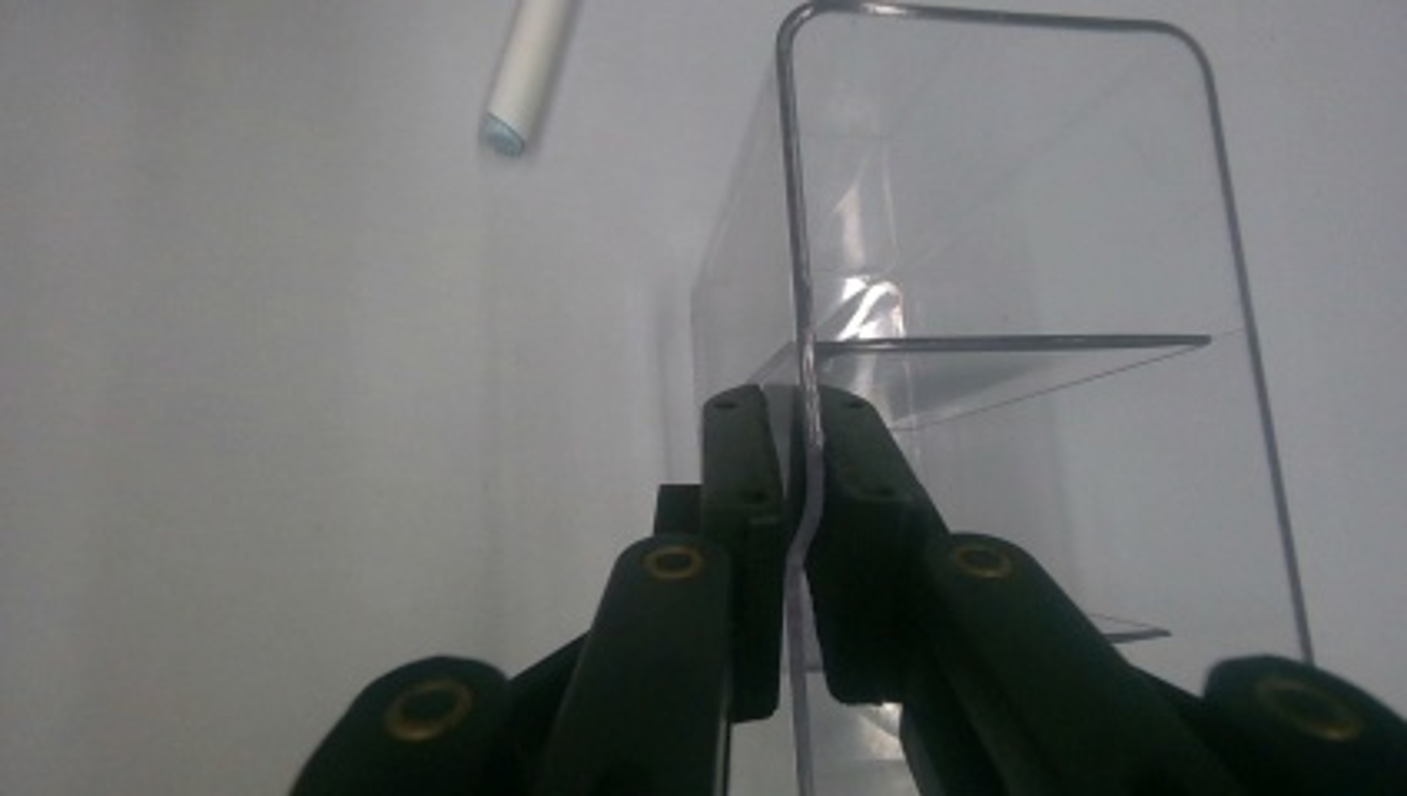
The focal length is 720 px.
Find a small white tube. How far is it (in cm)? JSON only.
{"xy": [529, 74], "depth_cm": 20.1}
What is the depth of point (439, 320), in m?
0.195
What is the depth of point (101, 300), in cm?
18.4
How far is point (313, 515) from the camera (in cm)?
18.1
